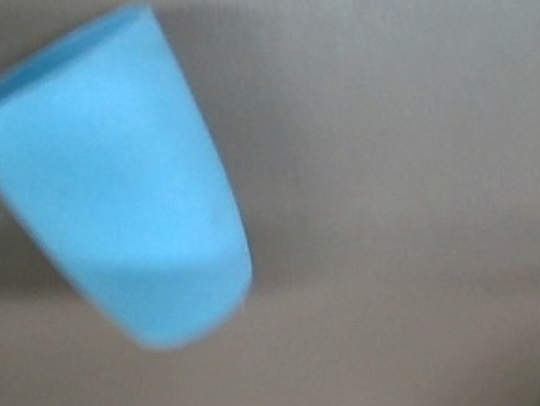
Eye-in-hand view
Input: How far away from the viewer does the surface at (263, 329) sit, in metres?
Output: Approximately 0.306 metres.
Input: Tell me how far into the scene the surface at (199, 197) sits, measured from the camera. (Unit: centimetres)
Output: Approximately 23.1 centimetres.
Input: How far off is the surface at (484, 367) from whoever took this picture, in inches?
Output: Approximately 12.7 inches.
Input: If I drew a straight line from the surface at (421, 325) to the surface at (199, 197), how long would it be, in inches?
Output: Approximately 5.1 inches.
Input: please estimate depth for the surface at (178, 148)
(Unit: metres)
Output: Approximately 0.225 metres.
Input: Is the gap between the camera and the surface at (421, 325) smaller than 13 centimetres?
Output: No.
